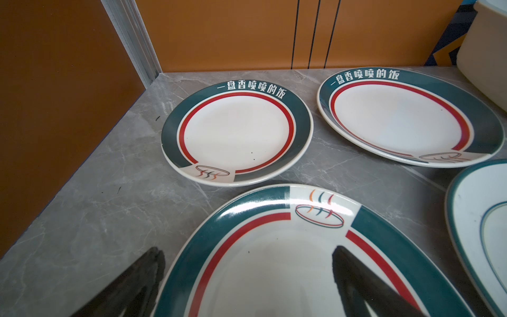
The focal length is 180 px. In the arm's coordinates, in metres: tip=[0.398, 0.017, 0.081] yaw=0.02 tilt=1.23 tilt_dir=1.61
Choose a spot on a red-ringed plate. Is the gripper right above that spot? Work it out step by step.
Red-ringed plate: pixel (274, 276)
Going straight down, the gripper lands at: (250, 285)
Gap right in the picture ≈ 0.020 m
Gap up in the picture ≈ 0.005 m
Picture right, in the arm's axes = (cos(yaw), sin(yaw)) = (cos(0.02), sin(0.02)) = (1.000, 0.020)
Picture up, in the arm's axes = (-sin(yaw), cos(yaw)) = (-0.020, 1.000)
Move = gap right × picture right + gap up × picture up = 0.020 × (1.000, 0.020) + 0.005 × (-0.020, 1.000) = (0.020, 0.005) m
Goal = tip + move = (0.398, 0.017) + (0.020, 0.005) = (0.418, 0.022) m
Length of the move = √(0.020² + 0.005²) = 0.021 m
Lined up (within 0.02 m)? 0.021 ≥ 0.02, so no
